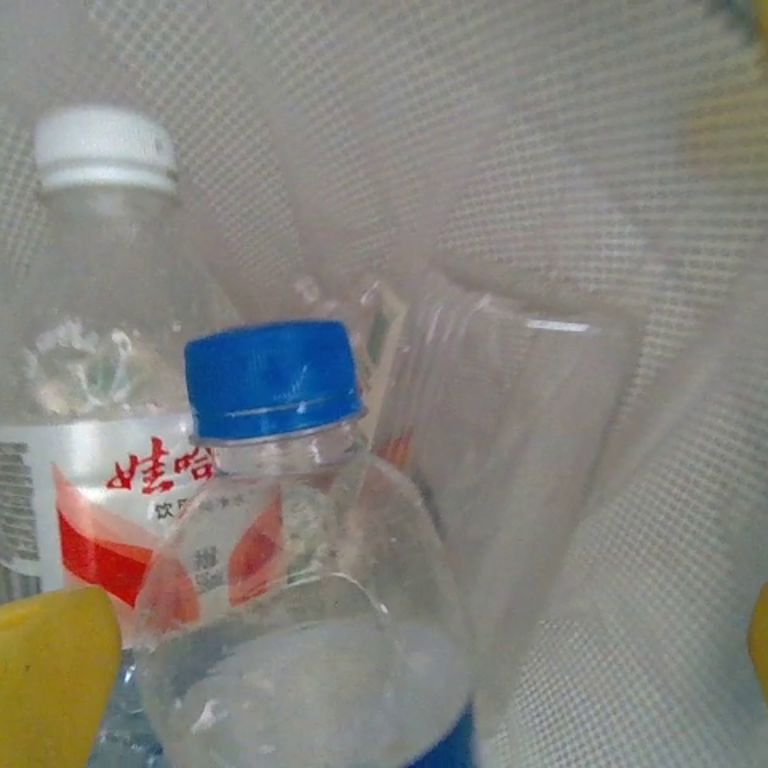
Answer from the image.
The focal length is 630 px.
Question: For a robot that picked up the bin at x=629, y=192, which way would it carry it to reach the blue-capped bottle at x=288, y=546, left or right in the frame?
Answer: left

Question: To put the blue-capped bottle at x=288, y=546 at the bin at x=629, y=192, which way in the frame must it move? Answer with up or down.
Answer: up

